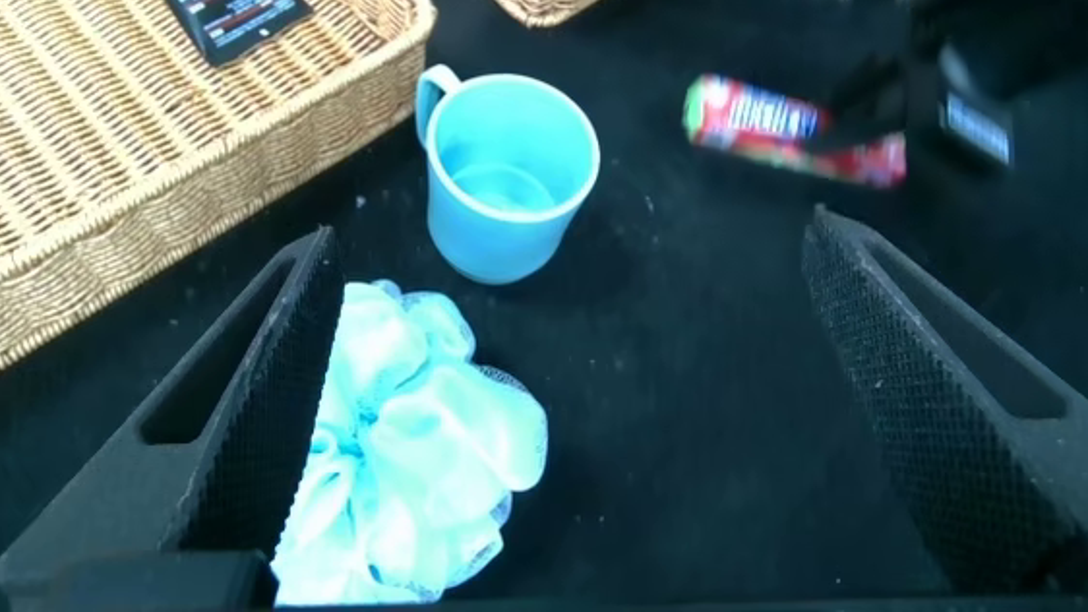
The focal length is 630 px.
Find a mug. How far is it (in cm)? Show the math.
Location: (506, 130)
Edges: (508, 76), (508, 281)
Apparent span = 281 - 76 = 205 px
True span ≈ 10.5 cm
Depth = focal length · true span / apparent span = 630 · 10.5 / 205 = 32.3 cm
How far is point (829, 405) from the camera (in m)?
0.354
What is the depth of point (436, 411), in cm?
22.7
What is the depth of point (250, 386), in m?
0.081
